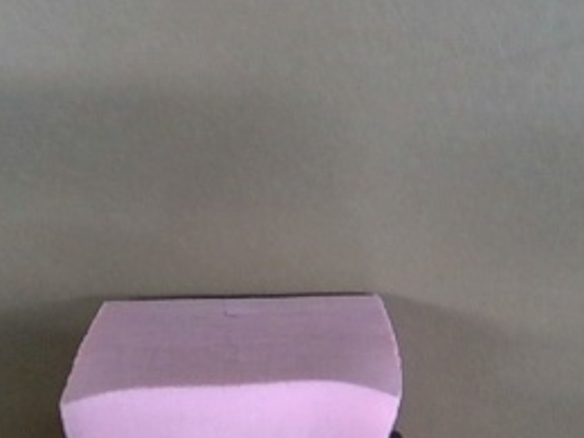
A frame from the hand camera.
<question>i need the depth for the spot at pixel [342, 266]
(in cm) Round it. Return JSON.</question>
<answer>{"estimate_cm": 20}</answer>
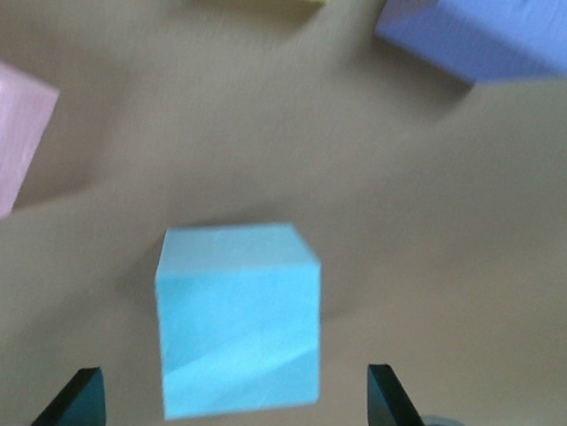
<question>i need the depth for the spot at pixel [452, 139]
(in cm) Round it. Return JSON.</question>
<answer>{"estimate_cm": 23}</answer>
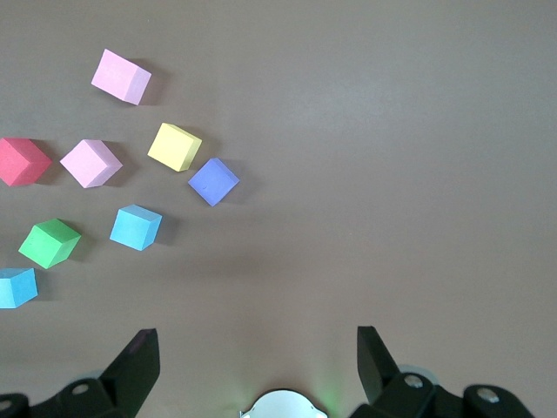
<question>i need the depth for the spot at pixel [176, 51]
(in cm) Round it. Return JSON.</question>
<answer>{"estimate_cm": 60}</answer>
